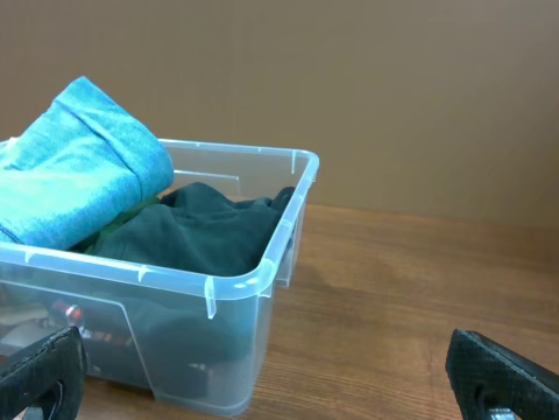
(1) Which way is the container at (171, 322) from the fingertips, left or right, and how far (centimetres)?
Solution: left: 6.7 centimetres
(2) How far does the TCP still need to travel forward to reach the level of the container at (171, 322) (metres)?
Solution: around 0.115 metres
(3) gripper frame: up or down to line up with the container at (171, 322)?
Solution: down
